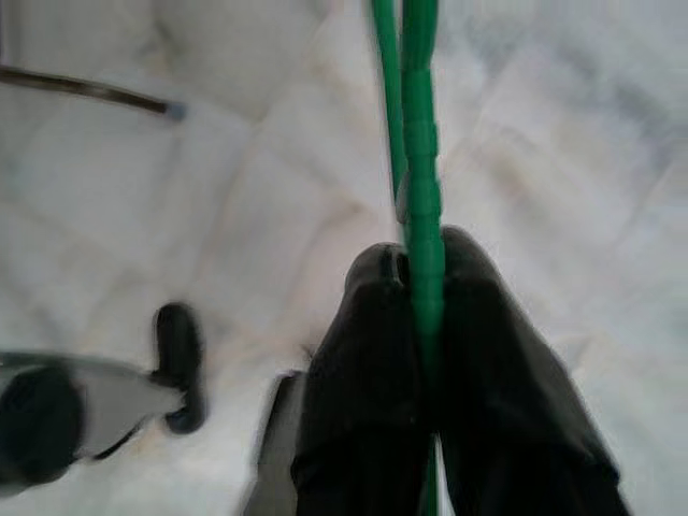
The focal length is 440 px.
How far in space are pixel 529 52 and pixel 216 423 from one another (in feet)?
2.40

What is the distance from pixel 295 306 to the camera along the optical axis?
65.1cm

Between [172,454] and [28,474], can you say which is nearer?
[28,474]

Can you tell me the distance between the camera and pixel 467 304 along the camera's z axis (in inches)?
2.46

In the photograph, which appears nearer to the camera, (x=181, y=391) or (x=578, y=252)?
(x=181, y=391)

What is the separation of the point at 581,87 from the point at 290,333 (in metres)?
0.57

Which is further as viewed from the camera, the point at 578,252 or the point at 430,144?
the point at 578,252

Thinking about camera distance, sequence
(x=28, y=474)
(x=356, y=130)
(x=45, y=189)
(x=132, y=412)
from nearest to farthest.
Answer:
(x=28, y=474), (x=132, y=412), (x=356, y=130), (x=45, y=189)

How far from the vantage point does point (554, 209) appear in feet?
2.14

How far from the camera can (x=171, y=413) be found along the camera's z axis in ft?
1.82

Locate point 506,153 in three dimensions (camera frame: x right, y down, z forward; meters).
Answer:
(0.244, -0.149, 0.652)

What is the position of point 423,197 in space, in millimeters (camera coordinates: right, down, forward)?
(12, -8, 67)

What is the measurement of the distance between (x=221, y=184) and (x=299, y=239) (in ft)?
0.47

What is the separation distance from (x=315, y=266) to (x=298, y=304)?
6.3 centimetres

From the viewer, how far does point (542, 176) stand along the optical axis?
652 millimetres

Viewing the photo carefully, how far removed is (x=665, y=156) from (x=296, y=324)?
0.61m

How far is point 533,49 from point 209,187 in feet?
1.75

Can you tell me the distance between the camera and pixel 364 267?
0.07 metres

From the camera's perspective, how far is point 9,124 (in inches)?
32.25

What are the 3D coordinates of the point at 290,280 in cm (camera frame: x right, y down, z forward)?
(-8.0, 4.1, 65.2)

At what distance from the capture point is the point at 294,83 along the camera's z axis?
2.154ft

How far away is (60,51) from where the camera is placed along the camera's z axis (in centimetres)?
81.4

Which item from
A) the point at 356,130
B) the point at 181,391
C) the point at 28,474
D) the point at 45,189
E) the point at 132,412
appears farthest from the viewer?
the point at 45,189
